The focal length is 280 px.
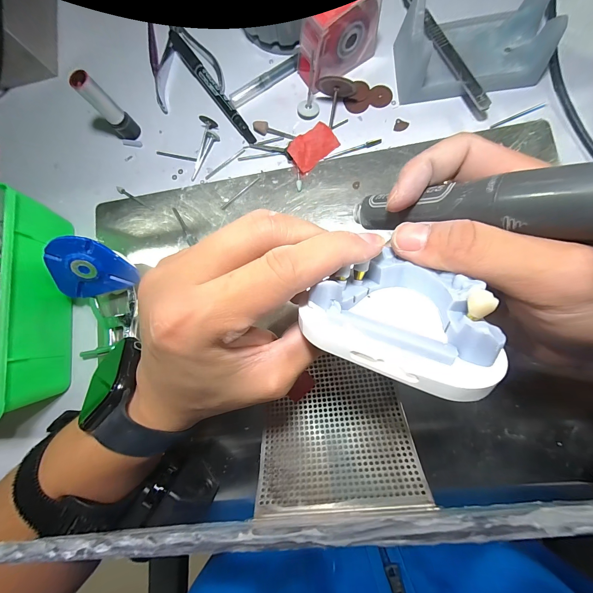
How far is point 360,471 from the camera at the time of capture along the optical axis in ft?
0.542

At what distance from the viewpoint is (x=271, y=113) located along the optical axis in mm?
248

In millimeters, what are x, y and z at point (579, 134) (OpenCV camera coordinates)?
(217, -124, 211)

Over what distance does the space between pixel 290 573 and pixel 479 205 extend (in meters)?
0.279

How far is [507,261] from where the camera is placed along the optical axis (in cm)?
10.7

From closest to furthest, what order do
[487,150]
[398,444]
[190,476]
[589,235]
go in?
[589,235]
[487,150]
[398,444]
[190,476]

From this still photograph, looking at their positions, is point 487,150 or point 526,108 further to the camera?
point 526,108

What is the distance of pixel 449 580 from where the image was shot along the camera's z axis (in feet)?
0.630

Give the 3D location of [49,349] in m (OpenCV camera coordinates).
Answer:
(-0.202, 0.044, 0.225)

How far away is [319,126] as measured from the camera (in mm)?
233

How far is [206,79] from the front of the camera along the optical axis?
251mm

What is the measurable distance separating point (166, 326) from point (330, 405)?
0.458ft

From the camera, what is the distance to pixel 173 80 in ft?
0.875

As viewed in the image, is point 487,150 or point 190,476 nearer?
point 487,150

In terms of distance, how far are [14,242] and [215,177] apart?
0.157 m

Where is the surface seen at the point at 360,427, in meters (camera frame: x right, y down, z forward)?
(0.043, 0.088, 0.184)

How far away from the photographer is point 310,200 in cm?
23.6

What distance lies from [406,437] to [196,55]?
0.364m

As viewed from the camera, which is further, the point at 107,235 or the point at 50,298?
the point at 107,235

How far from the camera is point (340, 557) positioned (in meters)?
0.222

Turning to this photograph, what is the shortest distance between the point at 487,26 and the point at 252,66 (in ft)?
0.665

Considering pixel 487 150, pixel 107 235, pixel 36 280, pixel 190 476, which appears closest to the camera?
pixel 487 150

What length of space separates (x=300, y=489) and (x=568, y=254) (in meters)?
0.173
